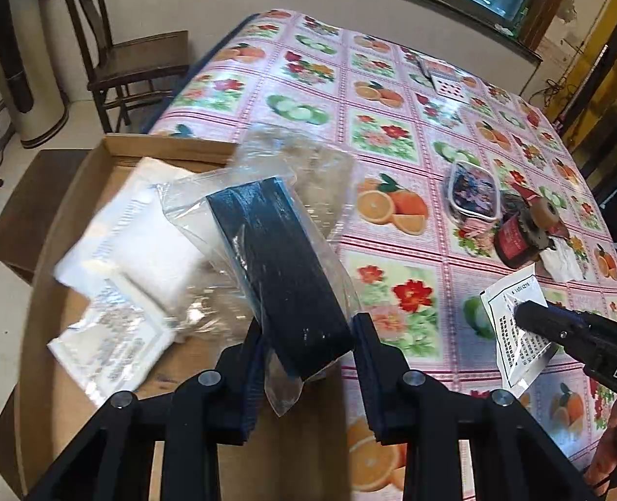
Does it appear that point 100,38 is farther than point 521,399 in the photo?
Yes

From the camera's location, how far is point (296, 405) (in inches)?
7.26

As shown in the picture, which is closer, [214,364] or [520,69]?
[214,364]

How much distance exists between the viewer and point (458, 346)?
0.803 feet

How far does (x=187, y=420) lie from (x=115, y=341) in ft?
0.438

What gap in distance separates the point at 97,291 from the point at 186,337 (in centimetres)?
7.0

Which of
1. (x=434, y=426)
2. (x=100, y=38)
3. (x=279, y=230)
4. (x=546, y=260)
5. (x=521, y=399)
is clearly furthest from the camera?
(x=100, y=38)

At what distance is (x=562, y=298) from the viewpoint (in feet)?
0.994

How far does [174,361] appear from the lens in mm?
177

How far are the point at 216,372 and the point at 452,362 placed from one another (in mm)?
230

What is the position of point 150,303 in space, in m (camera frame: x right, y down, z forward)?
(-0.100, 0.034, 0.169)

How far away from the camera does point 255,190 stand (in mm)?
121

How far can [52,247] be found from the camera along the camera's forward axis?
15.5 centimetres

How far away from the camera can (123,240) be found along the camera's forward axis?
0.615 feet

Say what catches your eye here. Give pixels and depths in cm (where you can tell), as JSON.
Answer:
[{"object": "wooden chair", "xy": [129, 55], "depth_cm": 87.9}, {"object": "clear plastic bag", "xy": [276, 266]}, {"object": "fruit-pattern tablecloth", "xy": [375, 128], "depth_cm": 38.5}, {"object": "cardboard box", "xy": [261, 485], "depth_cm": 15.0}, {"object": "tape roll", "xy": [544, 212], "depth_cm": 24.1}]

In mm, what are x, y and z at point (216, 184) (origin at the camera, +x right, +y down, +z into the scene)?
(-46, -33, 145)

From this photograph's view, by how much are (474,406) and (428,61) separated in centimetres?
69.6

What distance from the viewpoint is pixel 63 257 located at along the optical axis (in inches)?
6.56
